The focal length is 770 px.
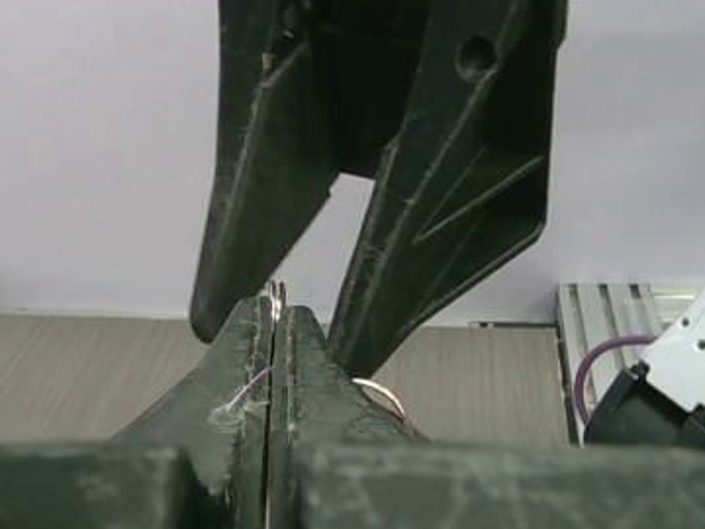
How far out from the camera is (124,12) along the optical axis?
703 mm

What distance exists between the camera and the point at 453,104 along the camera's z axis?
164 mm

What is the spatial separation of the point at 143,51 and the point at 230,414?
0.700 m

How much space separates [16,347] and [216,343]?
0.785 metres

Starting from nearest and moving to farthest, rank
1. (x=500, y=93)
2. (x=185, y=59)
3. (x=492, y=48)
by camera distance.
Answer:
(x=492, y=48) → (x=500, y=93) → (x=185, y=59)

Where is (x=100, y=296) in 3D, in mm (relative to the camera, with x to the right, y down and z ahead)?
(-306, 39, 910)

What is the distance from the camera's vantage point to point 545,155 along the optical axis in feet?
0.637

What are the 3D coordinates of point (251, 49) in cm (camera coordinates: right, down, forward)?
(-2.5, -5.3, 18.5)

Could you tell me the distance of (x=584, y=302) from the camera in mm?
795

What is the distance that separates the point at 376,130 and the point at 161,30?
55.8cm

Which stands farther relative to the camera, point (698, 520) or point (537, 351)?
point (537, 351)

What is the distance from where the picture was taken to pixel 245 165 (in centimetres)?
18.4

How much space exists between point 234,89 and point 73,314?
2.432 feet

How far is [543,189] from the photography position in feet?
0.661

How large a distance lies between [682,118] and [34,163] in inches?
25.69

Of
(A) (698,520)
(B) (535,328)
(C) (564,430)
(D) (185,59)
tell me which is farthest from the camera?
(B) (535,328)

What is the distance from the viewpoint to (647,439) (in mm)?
481

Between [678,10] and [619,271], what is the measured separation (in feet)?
0.868

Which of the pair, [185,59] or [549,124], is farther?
[185,59]

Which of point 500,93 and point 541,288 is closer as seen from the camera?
point 500,93

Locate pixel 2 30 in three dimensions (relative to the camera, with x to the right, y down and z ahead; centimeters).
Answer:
(-35.0, -23.5, 72.8)

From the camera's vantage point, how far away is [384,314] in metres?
0.173

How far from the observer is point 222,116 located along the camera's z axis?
188 mm
